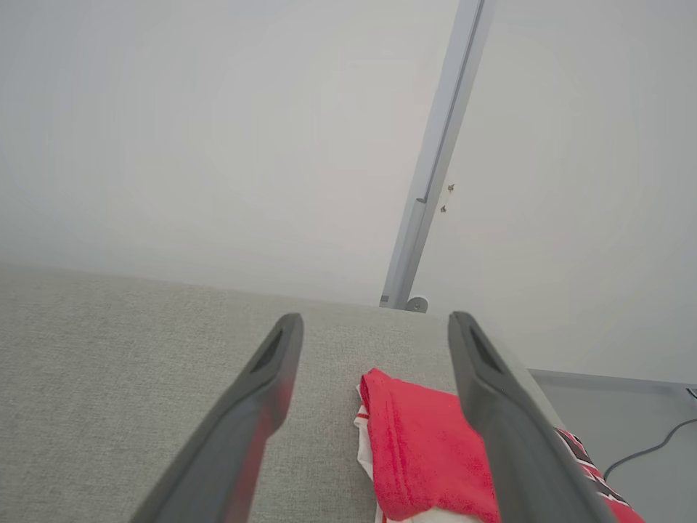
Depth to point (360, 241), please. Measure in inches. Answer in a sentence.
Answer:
The distance from the camera to point (360, 241) comes out to 23.2 inches.
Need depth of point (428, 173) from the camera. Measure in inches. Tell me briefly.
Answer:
In camera coordinates, point (428, 173) has a depth of 22.2 inches.
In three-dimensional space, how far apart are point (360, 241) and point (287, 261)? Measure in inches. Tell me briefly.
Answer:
As the crow flies, point (360, 241) to point (287, 261) is 4.8 inches.
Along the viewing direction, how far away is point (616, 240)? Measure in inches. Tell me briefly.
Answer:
The range from the camera to point (616, 240) is 26.8 inches.
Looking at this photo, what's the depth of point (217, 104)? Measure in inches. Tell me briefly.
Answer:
In camera coordinates, point (217, 104) has a depth of 18.2 inches.
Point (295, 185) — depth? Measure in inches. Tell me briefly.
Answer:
Point (295, 185) appears at a camera distance of 20.8 inches.
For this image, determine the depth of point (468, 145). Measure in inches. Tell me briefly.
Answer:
The camera sees point (468, 145) at a depth of 21.9 inches.
